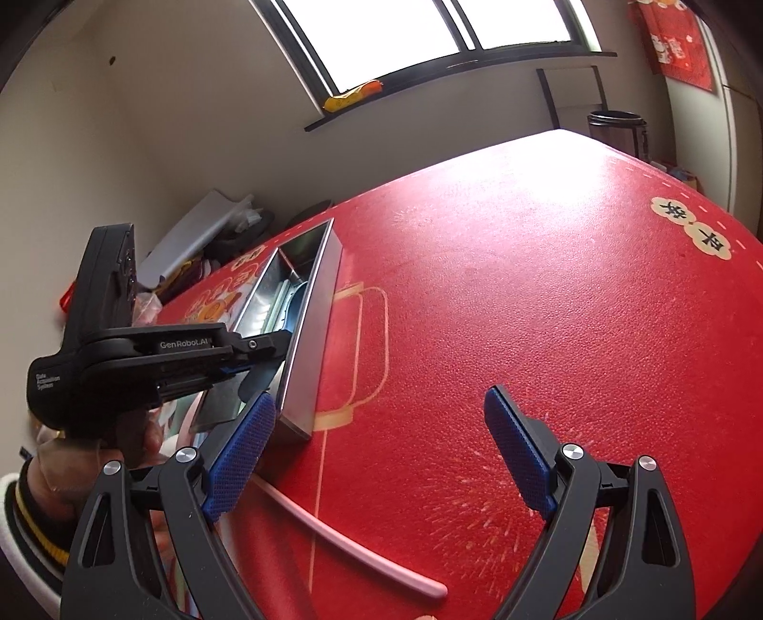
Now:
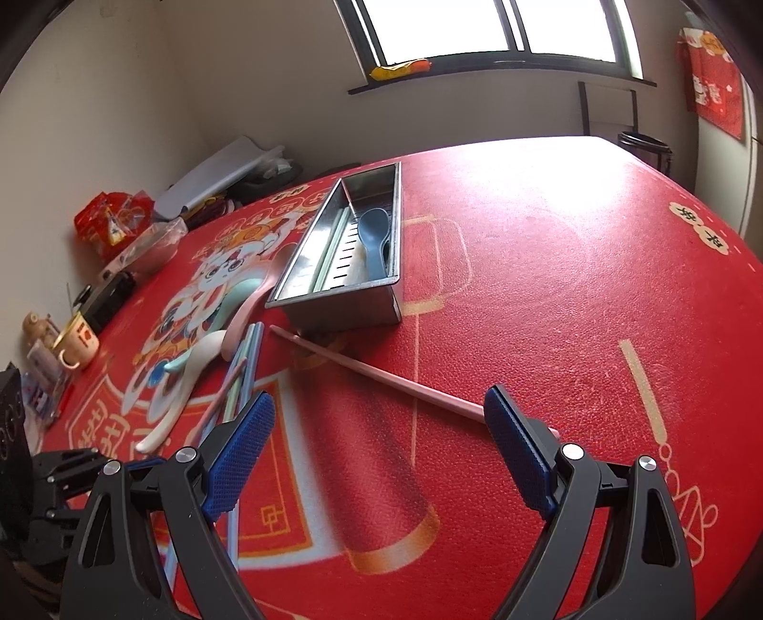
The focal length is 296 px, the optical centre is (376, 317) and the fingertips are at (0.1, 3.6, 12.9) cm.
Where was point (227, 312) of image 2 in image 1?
[180, 416]
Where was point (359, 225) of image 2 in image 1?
[289, 307]
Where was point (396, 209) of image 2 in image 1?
[308, 293]
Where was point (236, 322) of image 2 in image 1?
[184, 427]
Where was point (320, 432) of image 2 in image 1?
[244, 548]
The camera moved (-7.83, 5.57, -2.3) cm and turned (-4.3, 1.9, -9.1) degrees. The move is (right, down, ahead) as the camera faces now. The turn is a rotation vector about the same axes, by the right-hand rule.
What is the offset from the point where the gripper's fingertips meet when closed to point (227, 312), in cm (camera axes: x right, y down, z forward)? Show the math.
Match in image 1: (180, 416)
Lens distortion: too large to triangulate
Estimated depth: about 27.5 cm
Right of the camera: about -15.2 cm
Down from the camera: about -0.5 cm
Offset = (right, down, depth) - fingertips = (-15.2, -0.5, 27.5) - (0.1, 3.6, 12.9) = (-15.3, -4.1, 14.6) cm
Between the fingers? no
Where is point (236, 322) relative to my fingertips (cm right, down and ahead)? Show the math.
Match in image 1: (184, 427)
Lens distortion: too large to triangulate
Estimated depth: about 24.2 cm
Right of the camera: about -12.4 cm
Down from the camera: about 0.5 cm
Offset = (right, down, depth) - fingertips = (-12.4, 0.5, 24.2) - (0.1, 3.6, 12.9) = (-12.5, -3.1, 11.3) cm
Between the fingers? no
